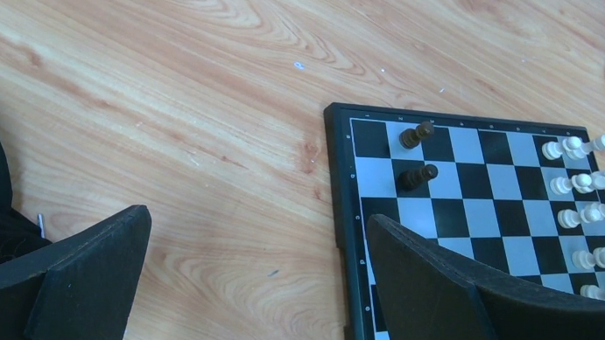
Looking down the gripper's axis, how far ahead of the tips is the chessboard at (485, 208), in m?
Looks like 0.099 m.
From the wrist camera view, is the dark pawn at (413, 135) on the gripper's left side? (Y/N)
N
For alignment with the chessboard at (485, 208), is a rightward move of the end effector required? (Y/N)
Y
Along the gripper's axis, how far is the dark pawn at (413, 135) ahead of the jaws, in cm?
Close to 13.3 cm.
